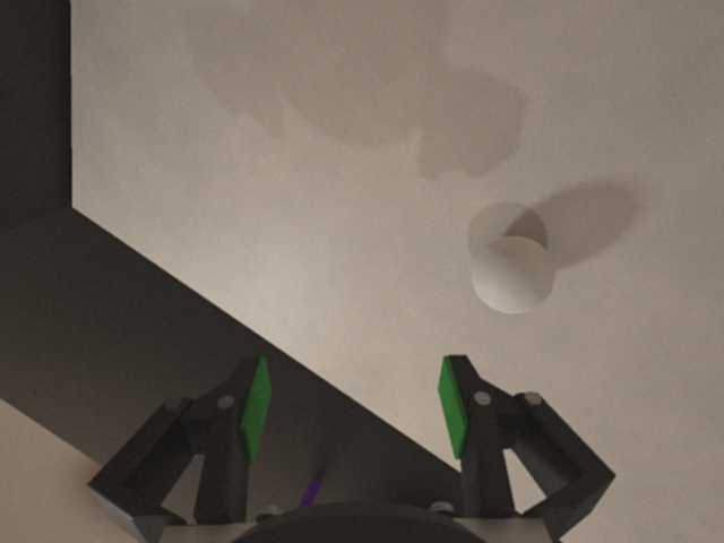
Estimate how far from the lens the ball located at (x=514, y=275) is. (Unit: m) 0.168 meters.
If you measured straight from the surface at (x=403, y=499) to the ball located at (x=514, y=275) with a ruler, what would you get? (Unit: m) 2.210 meters.
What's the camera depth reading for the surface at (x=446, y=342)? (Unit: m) 0.248 meters.
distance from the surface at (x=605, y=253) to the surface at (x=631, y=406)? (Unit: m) 0.111 meters.
